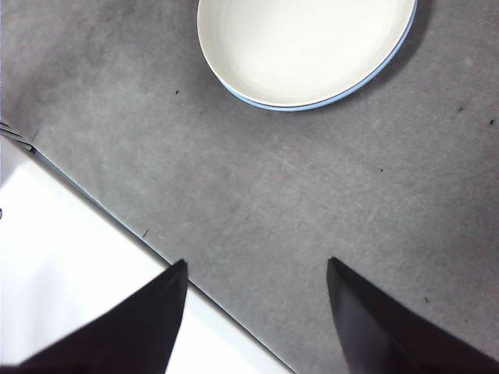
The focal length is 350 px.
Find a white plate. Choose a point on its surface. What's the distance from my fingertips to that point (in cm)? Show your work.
Where the fingertips would meet: pixel (258, 270), depth ~ 12.3 cm
White plate: pixel (284, 54), depth ~ 34.7 cm
Ahead = object depth - fingertip depth = 34.7 - 12.3 = 22.4 cm
Right of the fingertips ~ 2.8 cm
Down from the fingertips ~ -15.9 cm
Total distance = sqrt(ahead**2 + right**2 + down**2) = sqrt(22.4**2 + 2.8**2 + (-15.9)**2) = 27.6 cm
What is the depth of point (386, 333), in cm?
7.8
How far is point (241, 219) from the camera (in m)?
0.334
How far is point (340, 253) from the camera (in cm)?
29.7
